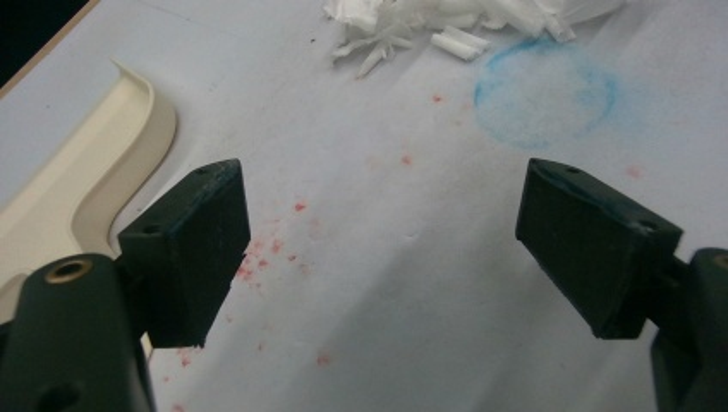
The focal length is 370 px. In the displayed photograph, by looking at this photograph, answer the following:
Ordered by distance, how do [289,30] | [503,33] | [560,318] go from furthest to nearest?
[289,30], [503,33], [560,318]

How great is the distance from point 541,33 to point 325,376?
149 millimetres

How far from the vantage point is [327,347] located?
12.1cm

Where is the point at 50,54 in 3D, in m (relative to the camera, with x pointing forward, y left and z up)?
(0.322, 0.273, 0.133)

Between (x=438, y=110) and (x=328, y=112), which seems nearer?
(x=438, y=110)

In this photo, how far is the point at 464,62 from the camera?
15.2cm

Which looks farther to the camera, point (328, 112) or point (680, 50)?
point (328, 112)

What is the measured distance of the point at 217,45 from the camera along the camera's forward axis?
22.8 centimetres

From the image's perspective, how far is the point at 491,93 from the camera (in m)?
0.14

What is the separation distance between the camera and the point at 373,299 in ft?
0.40

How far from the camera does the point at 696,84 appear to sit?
0.379ft

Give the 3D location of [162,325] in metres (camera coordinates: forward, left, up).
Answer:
(0.075, 0.041, -0.024)

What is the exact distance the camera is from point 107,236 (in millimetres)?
181

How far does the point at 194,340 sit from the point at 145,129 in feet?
0.46

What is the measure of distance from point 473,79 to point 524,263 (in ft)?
0.25

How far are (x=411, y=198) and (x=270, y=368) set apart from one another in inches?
2.98

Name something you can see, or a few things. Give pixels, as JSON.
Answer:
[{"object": "faint blue ring", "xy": [543, 95]}]

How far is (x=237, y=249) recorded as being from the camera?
102 millimetres
